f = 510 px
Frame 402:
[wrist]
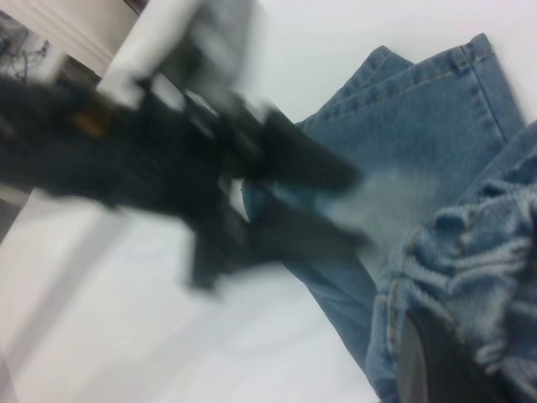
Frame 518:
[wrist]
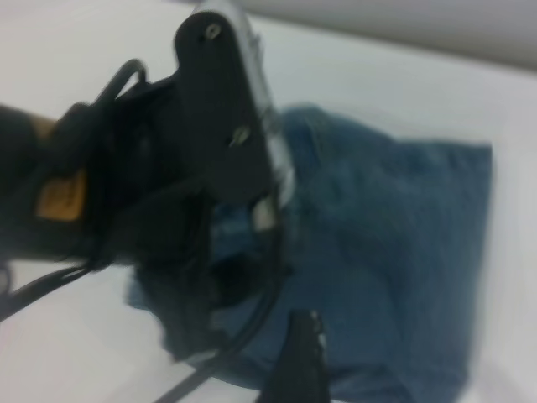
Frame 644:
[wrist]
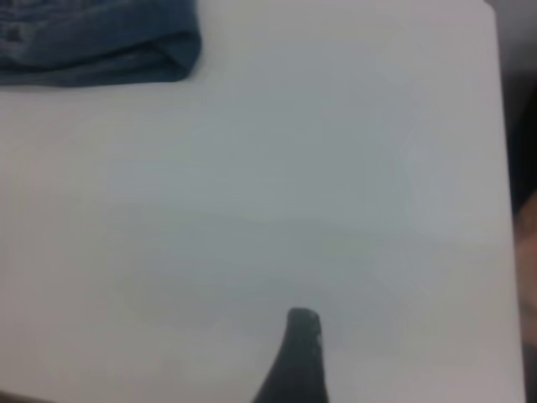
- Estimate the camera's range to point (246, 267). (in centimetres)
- It's 45.5 cm away.
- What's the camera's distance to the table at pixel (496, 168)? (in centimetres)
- Estimated at 52.4 cm.
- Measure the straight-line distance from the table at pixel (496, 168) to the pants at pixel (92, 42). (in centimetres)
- It comes to 43.8 cm.
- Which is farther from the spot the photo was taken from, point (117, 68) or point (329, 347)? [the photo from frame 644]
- I'd go with point (117, 68).
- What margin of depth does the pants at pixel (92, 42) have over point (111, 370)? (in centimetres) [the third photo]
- 13.4 cm more distance.
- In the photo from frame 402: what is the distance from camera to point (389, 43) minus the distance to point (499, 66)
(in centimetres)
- Point (389, 43) is 8.9 cm farther back.
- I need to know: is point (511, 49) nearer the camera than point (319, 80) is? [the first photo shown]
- yes
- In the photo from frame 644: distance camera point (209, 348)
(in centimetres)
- Looks like 41.7 cm.
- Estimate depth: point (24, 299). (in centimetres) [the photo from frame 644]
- The camera is 43.2 cm from point (24, 299).
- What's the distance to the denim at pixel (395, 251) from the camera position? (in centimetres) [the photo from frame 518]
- That's 39.9 cm.
